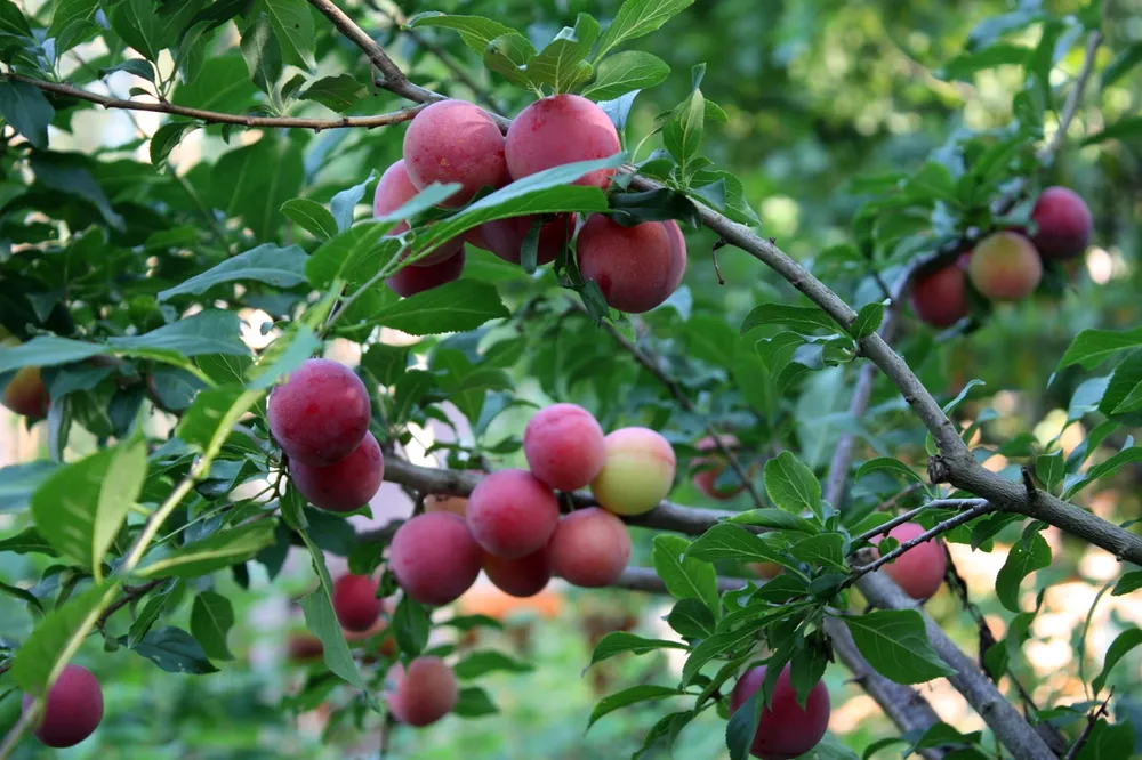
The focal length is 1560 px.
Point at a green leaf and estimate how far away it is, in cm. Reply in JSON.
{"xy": [248, 271], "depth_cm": 50.9}
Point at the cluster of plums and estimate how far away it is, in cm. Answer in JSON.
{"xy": [521, 156], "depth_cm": 50.1}
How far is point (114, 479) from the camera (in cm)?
40.1
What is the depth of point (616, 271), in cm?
52.2
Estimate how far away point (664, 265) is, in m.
0.533
